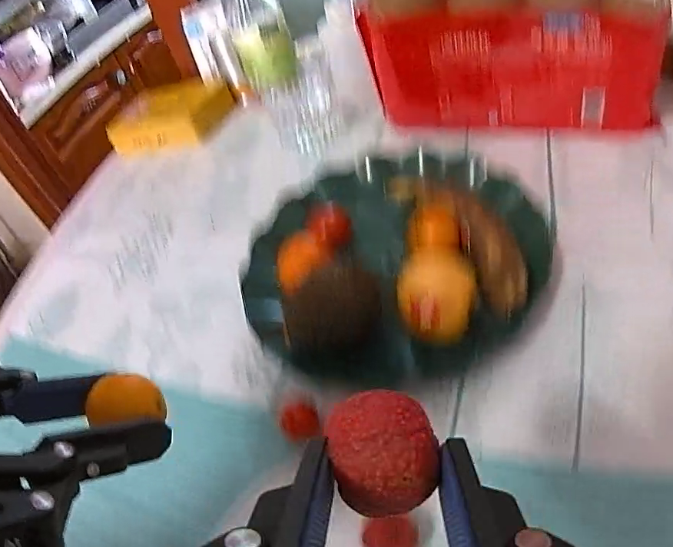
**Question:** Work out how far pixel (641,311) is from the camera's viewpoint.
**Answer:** ~28.9 cm

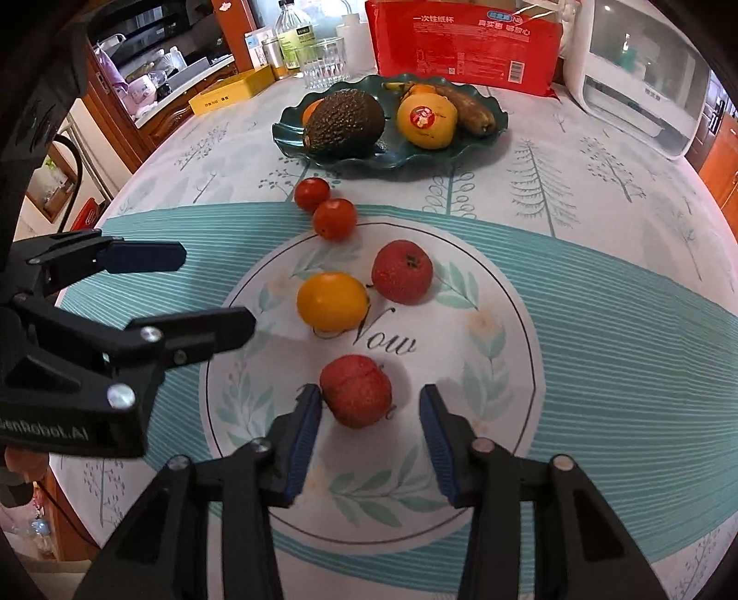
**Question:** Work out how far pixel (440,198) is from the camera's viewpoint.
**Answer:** ~19.4 cm

